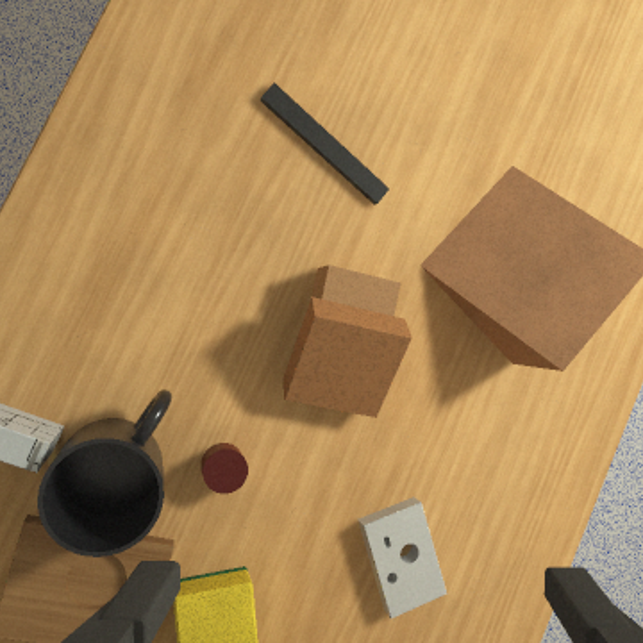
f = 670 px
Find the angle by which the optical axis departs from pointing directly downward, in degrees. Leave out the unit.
14

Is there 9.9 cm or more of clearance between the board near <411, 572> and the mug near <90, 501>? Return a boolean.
True

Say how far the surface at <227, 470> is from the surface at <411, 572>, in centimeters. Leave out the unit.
17.9

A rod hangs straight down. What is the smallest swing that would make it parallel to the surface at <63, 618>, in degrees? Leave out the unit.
90

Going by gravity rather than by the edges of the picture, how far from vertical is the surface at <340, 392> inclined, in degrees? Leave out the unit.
59

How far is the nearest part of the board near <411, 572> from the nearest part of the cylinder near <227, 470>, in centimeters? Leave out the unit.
10.6

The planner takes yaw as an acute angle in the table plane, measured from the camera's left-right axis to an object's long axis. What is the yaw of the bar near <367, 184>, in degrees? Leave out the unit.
39

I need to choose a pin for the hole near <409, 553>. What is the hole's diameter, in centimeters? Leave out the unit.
1.7

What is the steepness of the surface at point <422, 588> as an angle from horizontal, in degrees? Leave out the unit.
0

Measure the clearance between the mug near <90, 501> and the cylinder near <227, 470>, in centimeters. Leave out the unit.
2.8

